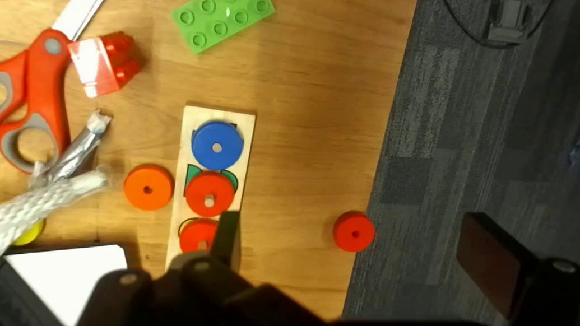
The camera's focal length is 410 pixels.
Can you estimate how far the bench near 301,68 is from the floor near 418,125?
109.1 cm

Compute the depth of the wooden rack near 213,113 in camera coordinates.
30.7 cm

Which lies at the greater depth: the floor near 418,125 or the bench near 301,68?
the floor

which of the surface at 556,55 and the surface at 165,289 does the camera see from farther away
the surface at 556,55

